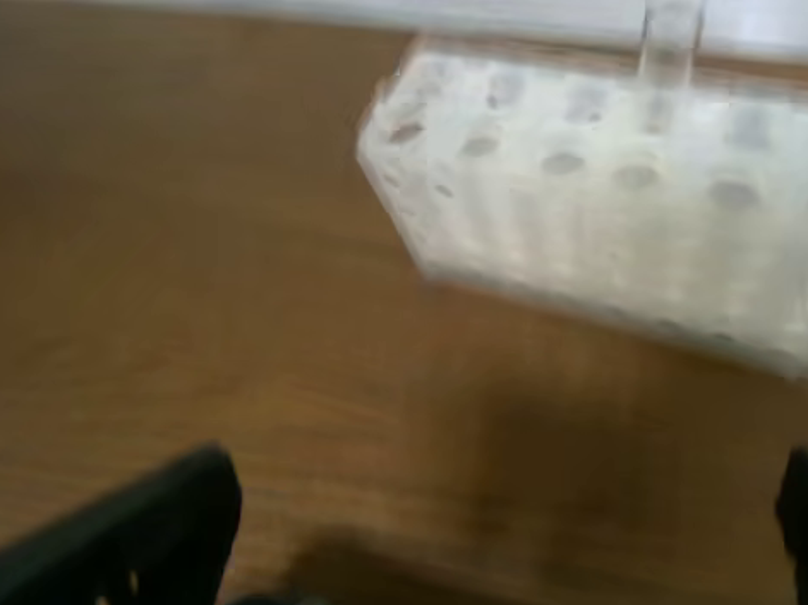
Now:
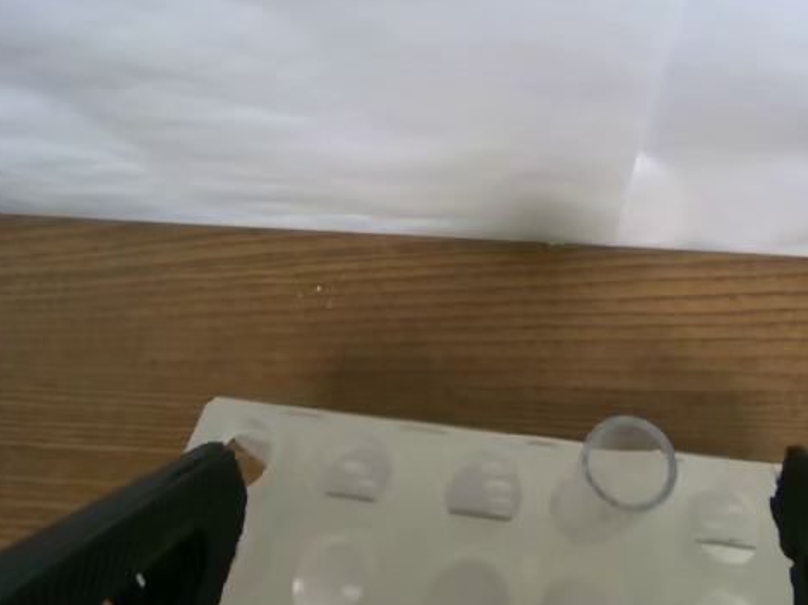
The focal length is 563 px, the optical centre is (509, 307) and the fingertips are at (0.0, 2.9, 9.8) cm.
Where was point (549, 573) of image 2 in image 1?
[621, 142]
